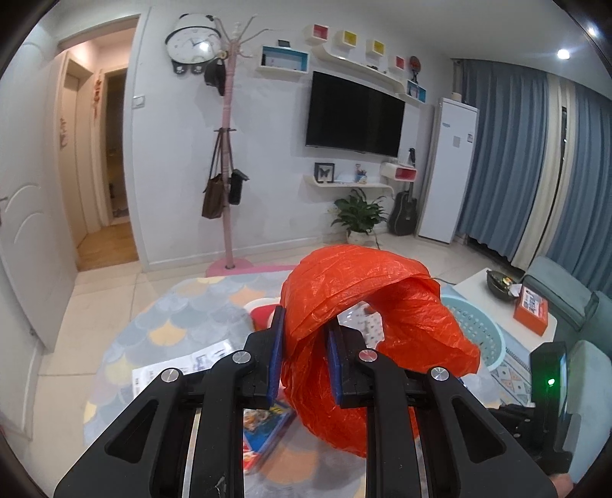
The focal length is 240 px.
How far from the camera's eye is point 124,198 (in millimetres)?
2438

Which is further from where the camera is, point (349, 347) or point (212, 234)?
point (212, 234)

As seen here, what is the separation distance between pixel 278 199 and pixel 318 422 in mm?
1840

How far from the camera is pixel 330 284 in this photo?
102 millimetres

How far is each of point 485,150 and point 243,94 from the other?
106.25 inches

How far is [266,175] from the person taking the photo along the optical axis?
67.47 inches

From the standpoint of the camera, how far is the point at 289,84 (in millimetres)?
1428

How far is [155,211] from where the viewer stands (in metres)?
1.42

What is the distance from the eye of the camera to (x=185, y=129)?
4.146 ft

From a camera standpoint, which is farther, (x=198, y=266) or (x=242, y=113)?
(x=198, y=266)

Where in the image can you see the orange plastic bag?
(367, 333)

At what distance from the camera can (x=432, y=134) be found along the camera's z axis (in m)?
2.27

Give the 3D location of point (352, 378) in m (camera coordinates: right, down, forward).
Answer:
(0.015, 0.041, 0.069)

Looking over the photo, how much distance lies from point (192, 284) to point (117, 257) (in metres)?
2.03

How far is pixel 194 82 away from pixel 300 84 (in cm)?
78.3

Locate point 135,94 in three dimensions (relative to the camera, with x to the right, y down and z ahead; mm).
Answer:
(-1116, -1038, 954)

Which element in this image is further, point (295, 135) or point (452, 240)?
point (452, 240)

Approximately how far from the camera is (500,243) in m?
2.10
